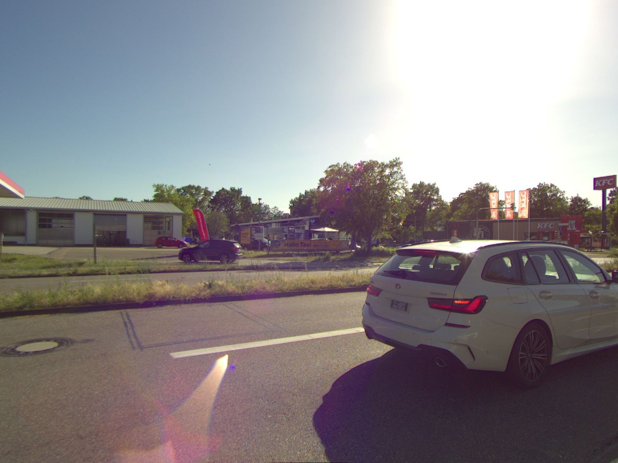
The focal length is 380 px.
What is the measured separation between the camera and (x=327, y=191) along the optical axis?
111 ft

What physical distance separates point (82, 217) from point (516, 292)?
55.5 m

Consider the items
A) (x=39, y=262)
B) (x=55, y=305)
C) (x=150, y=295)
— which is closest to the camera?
(x=55, y=305)

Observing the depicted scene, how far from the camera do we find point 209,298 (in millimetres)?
8499

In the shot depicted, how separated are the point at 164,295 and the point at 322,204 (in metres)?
25.2

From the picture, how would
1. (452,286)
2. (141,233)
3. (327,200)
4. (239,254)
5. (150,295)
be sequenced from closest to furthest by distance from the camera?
(452,286)
(150,295)
(239,254)
(327,200)
(141,233)

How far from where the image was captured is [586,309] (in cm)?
434

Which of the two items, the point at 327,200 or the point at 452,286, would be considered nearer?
the point at 452,286

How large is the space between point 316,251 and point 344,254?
3.88 meters

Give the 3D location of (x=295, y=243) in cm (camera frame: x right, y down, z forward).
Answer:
(-121, 104, 3521)

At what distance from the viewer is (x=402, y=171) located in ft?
107

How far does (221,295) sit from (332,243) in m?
29.0

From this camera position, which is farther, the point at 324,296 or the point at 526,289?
the point at 324,296

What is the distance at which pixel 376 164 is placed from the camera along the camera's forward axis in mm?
33458

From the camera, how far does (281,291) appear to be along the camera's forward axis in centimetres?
942

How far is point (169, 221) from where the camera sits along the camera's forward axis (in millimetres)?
55090

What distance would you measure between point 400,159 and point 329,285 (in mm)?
25177

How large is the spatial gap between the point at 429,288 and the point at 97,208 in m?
54.6

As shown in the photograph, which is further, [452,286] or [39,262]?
[39,262]

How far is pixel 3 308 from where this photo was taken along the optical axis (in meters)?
6.70

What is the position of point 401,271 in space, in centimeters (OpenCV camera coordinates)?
(100, 41, 410)

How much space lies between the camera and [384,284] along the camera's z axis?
4211mm

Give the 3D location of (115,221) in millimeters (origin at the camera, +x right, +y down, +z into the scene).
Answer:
(-26109, -1272, 51692)
